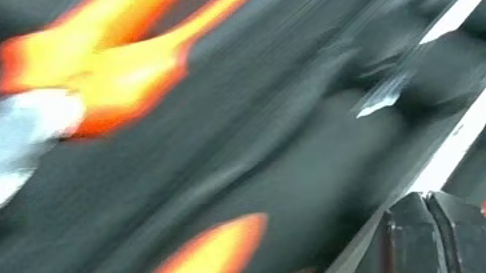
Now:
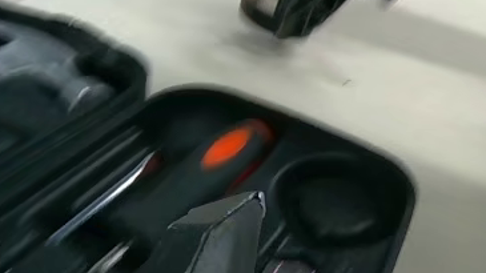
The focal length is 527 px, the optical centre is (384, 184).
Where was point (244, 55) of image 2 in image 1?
out of view
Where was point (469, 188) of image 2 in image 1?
out of view
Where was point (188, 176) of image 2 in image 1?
out of view
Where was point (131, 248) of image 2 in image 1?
out of view
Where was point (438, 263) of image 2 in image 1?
out of view
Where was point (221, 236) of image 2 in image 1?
on the gripper
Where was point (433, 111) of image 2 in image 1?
out of view
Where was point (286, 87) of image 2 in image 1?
out of view
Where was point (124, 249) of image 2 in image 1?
out of view
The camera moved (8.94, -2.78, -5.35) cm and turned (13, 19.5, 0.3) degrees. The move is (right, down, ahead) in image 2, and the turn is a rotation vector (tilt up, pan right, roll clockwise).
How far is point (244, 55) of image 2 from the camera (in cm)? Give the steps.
Same point in image 1: out of view, so can't triangulate
Depth by eye ≈ 34.4 cm
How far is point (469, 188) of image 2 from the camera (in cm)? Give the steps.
Same point in image 1: out of view, so can't triangulate
Depth by eye ≈ 29.2 cm
